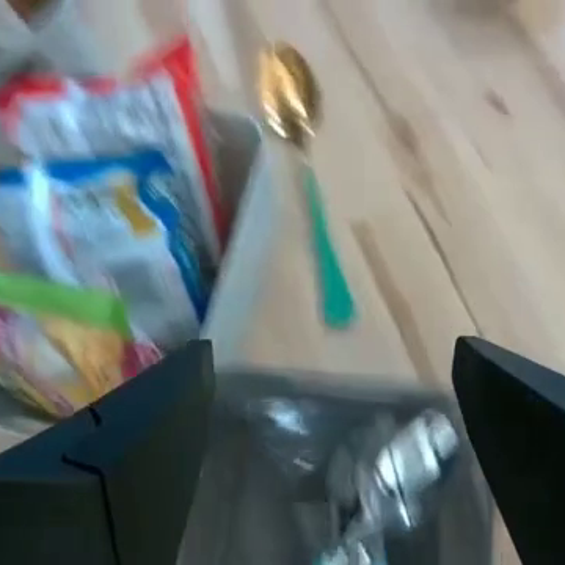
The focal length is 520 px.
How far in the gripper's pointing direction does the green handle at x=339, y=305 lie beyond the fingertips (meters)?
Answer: approx. 0.203 meters
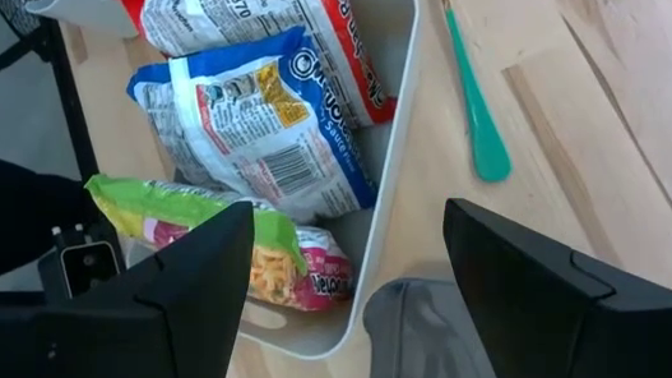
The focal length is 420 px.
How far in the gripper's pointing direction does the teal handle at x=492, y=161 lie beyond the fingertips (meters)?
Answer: approx. 0.138 meters
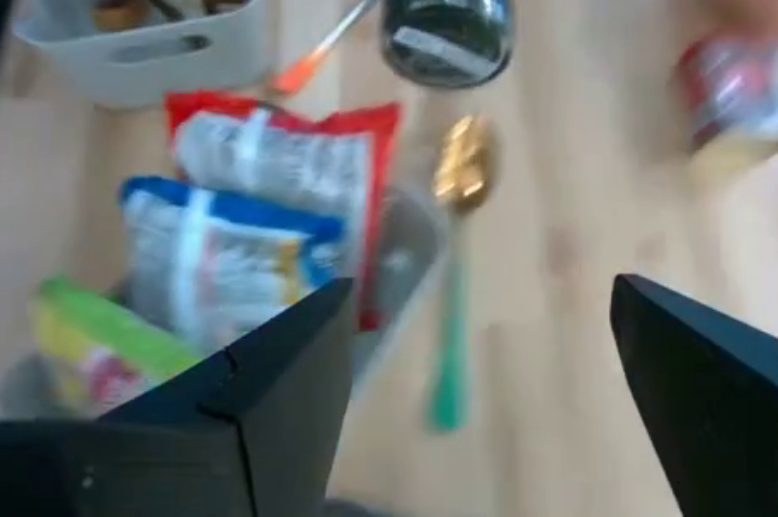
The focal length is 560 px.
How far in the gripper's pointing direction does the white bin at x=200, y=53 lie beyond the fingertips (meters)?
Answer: approx. 0.260 meters
